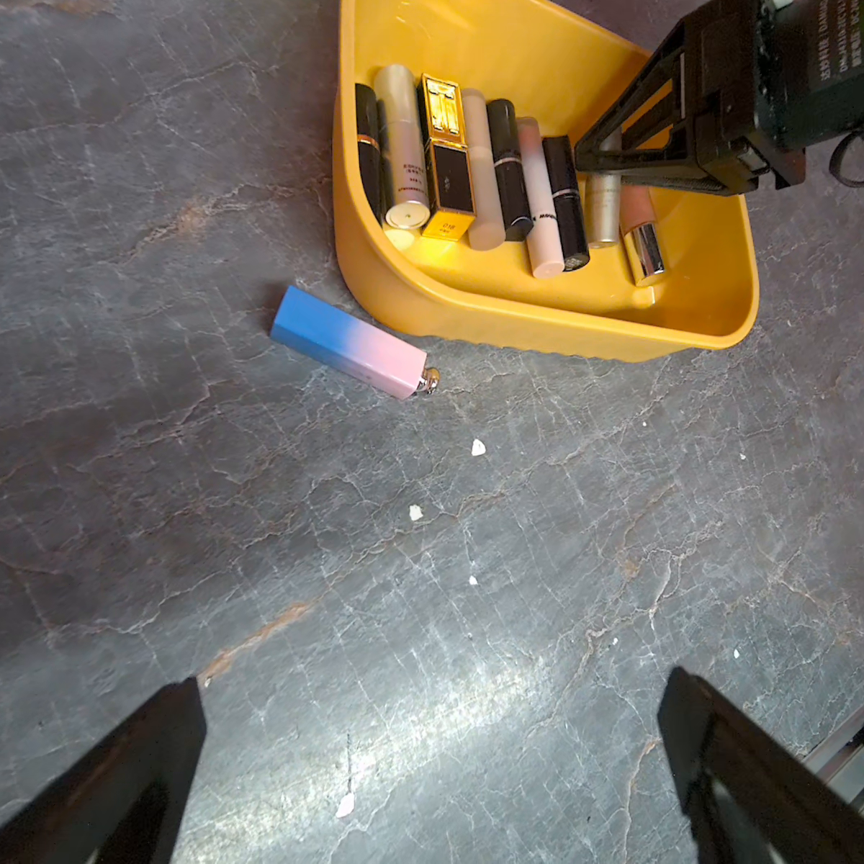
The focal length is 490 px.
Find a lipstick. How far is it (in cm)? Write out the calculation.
Pixel: (517, 217)
Edges: (497, 99), (520, 241)
Size in pixels = √((520 - 497)² + (241 - 99)²) = 144 px
Physical size ≈ 8.0 cm
Depth = focal length · physical size / size in pixels = 490 · 8.0 / 144 = 27.2 cm
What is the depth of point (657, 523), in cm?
30.4
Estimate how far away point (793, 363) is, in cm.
40.3
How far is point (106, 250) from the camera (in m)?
0.202
